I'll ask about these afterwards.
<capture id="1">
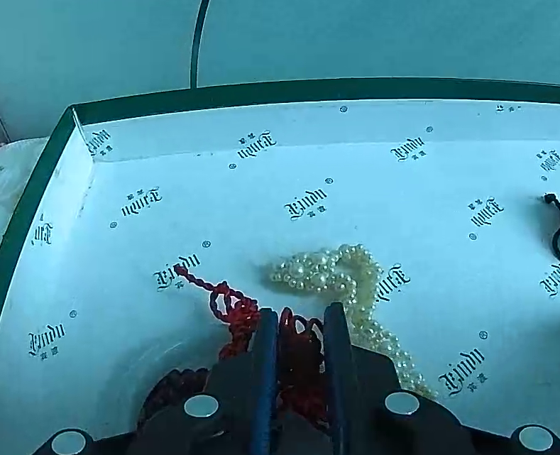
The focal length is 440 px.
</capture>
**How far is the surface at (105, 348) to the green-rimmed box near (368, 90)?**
Roughly 15.0 centimeters in a straight line.

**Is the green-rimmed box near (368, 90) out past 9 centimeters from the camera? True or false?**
True.

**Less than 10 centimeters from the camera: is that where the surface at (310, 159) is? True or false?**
False.

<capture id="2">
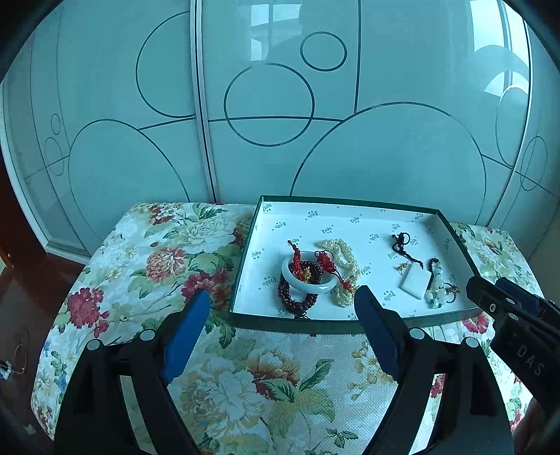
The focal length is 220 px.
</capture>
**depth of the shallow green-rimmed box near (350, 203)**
Its depth is about 33.6 centimeters.

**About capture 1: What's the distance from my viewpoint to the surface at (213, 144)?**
Roughly 19.7 centimeters.

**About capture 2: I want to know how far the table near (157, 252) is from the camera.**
Estimated at 28.9 centimeters.

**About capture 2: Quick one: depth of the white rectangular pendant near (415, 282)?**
Looks like 24.3 centimeters.

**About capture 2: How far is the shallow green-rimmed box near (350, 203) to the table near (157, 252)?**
The distance is about 31.5 centimeters.

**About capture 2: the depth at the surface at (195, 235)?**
It's about 32.3 centimeters away.

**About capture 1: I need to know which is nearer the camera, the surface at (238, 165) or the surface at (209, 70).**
Closer: the surface at (238, 165)

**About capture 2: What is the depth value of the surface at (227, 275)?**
Looks like 26.3 centimeters.

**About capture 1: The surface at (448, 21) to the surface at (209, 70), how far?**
approx 14.2 centimeters

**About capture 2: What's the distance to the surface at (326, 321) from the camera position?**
18.0 centimeters from the camera.

